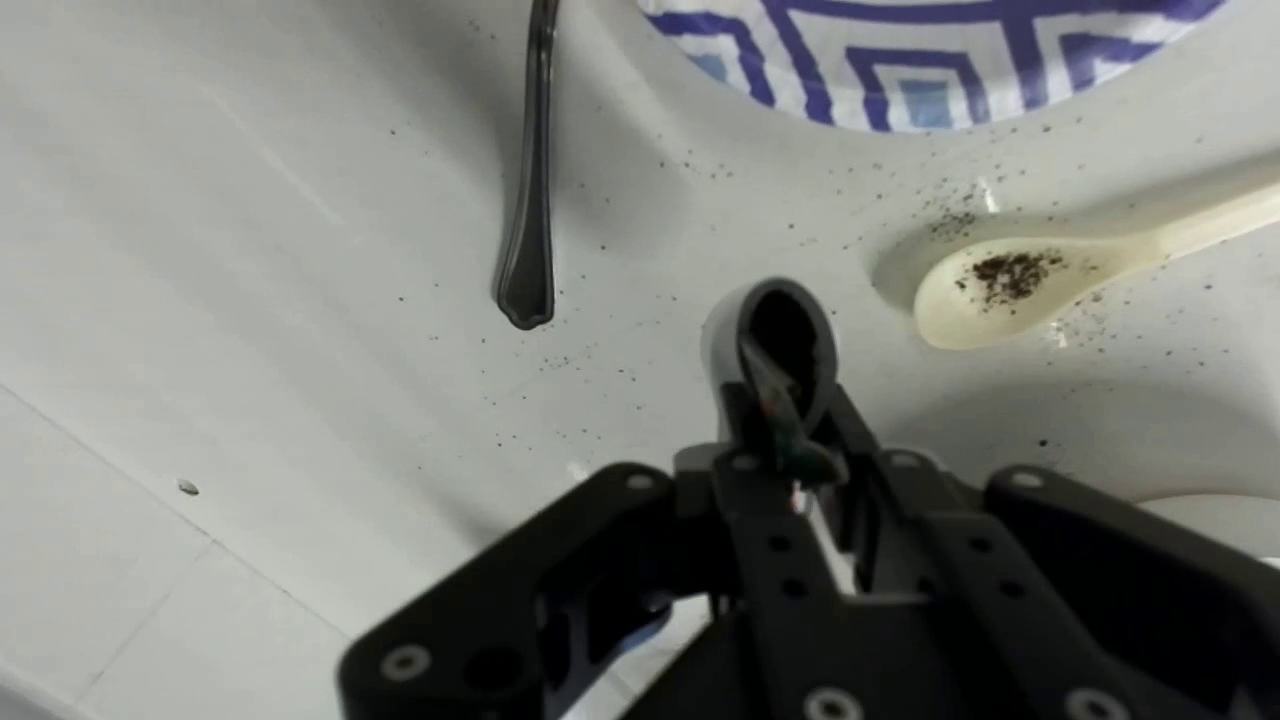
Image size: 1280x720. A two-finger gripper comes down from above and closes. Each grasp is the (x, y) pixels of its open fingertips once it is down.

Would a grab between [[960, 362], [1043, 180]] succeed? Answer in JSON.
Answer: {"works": false, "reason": "slips"}

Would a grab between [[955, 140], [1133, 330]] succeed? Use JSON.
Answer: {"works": false, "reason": "slips"}

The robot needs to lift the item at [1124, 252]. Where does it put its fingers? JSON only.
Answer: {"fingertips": [[900, 221], [1104, 329]]}

